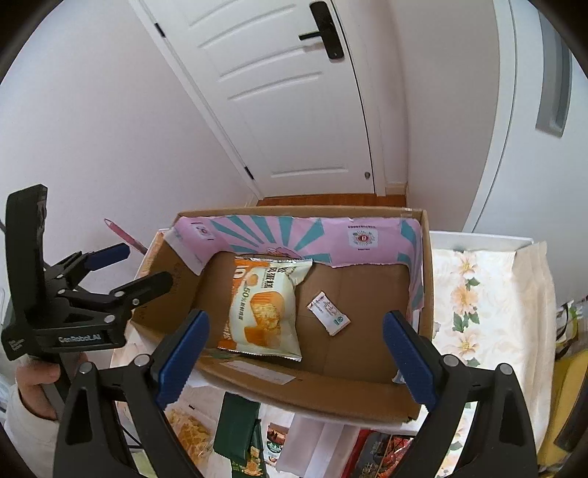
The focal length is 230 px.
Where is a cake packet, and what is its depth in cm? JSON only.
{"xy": [260, 325], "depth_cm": 22.5}
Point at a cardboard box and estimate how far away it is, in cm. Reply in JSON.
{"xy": [341, 380], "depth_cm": 19.4}
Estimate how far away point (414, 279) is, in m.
0.19
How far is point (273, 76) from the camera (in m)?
0.77
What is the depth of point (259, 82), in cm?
80.7
